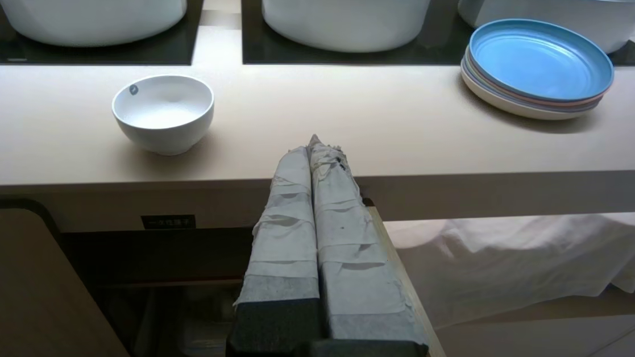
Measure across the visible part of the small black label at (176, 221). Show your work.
True size ≈ 5.9 cm
Edge pixels: (143, 222), (195, 221)
Size in the image = √((195 − 143)² + (222 − 221)²) = 52 px
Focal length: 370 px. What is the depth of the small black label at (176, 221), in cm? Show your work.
Depth = focal length × true size / size in the image = 370 × 5.9 / 52 = 42.0 cm
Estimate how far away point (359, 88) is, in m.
0.534
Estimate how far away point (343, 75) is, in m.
0.557
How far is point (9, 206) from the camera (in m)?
0.369
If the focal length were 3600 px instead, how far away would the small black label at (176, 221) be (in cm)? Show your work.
Depth = focal length × true size / size in the image = 3600 × 5.9 / 52 = 408.5 cm
